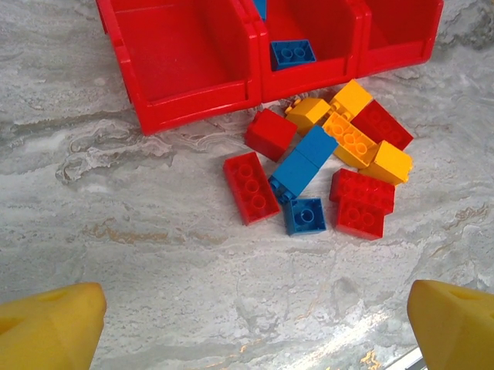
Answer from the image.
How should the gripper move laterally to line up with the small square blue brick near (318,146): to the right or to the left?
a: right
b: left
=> a
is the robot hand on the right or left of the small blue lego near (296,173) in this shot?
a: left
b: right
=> a
